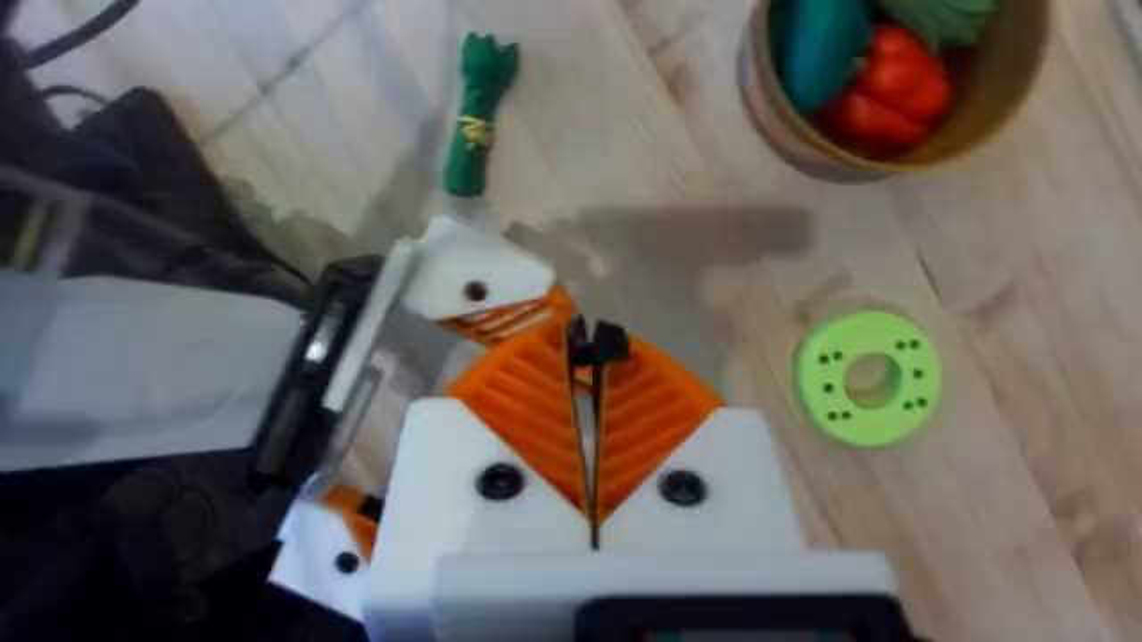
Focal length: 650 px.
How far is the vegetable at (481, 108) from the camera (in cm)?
38.7
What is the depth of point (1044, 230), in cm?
41.8
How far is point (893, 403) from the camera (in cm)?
41.8
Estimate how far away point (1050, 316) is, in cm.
42.5
